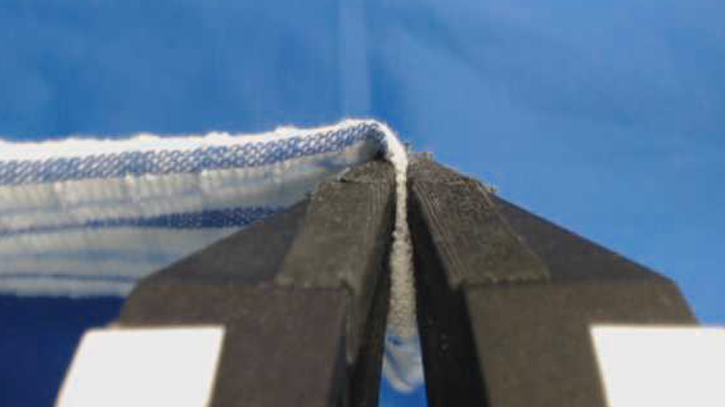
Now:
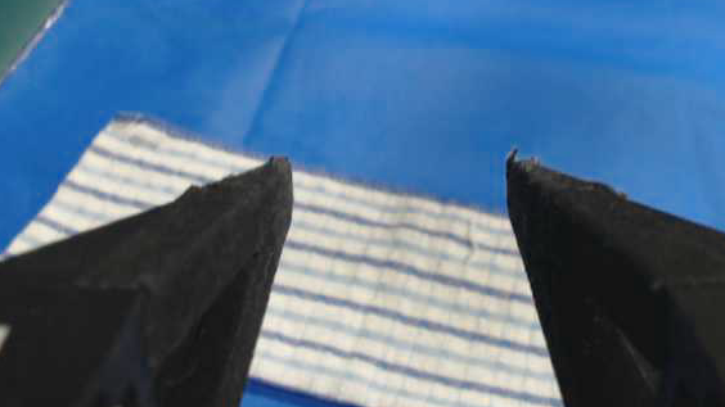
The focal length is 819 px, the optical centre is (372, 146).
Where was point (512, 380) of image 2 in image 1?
out of view
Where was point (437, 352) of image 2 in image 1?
out of view
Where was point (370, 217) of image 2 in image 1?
out of view
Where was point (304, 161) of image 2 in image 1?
out of view
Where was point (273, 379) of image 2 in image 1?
out of view
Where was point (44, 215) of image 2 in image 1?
out of view
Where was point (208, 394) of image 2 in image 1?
on the gripper
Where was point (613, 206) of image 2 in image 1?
on the gripper
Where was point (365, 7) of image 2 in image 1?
out of view
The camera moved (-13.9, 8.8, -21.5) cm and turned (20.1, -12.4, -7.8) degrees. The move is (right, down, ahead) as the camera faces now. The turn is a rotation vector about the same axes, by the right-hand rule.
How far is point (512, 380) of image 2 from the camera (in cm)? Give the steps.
Same point in image 1: out of view, so can't triangulate
Depth by eye ~ 37.7 cm
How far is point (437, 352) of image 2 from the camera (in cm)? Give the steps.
Same point in image 1: out of view, so can't triangulate
Depth by eye ~ 38.7 cm
